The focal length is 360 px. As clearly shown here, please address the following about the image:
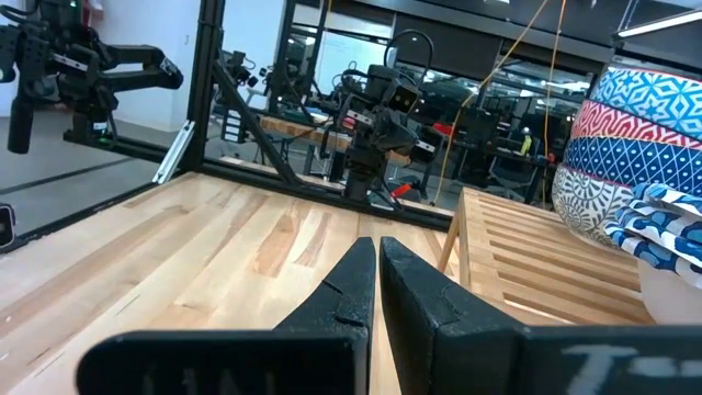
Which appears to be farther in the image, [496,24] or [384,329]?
[496,24]

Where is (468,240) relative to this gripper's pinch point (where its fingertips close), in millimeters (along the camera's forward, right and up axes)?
(143, 71, -11)

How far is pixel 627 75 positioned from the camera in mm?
287

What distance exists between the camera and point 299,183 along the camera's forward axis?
80.8 centimetres

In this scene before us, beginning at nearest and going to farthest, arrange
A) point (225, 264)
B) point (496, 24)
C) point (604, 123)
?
point (604, 123) → point (225, 264) → point (496, 24)

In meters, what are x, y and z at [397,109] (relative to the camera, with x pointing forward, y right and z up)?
(0.617, 0.076, 0.153)

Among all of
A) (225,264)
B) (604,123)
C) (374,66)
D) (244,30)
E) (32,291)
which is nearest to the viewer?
(604,123)

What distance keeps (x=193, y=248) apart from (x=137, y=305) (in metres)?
0.13

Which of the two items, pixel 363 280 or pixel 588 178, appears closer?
pixel 363 280

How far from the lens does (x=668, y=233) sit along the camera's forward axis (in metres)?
0.14

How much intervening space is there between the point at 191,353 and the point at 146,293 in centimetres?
40.3

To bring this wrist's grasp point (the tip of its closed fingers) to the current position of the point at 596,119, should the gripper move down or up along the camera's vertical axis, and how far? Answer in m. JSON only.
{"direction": "up", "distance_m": 0.085}

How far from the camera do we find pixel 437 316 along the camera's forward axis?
0.208 ft

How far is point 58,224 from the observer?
1.503 ft

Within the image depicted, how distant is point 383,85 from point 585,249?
427 millimetres

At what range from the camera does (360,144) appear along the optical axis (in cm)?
72.7

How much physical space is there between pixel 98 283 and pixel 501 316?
0.43 m

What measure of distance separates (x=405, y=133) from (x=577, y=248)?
1.056 ft

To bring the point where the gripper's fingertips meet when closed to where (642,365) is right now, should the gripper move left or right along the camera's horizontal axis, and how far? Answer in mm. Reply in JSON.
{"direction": "right", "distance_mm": 19}

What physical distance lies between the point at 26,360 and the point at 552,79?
17.984 ft

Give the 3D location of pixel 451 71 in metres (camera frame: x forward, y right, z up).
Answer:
(4.675, 1.280, 1.650)

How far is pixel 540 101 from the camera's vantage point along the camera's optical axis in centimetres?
466.3

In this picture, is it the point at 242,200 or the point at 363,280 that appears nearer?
the point at 363,280

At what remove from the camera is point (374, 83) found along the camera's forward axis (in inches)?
24.41

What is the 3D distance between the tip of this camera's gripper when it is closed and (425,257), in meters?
0.53

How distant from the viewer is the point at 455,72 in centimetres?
467.7

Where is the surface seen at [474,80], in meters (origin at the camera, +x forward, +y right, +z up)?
(4.694, 1.589, 1.542)
